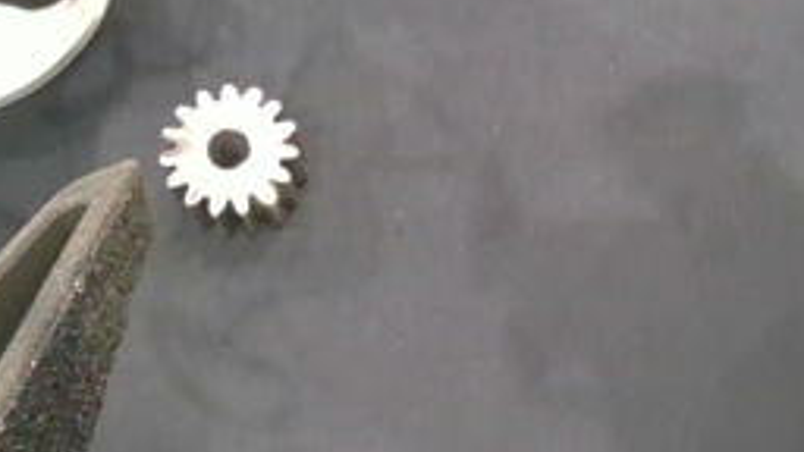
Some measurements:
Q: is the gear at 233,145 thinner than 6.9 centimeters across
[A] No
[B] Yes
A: [B] Yes
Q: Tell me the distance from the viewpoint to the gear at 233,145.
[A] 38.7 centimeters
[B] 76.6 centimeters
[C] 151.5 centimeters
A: [A] 38.7 centimeters
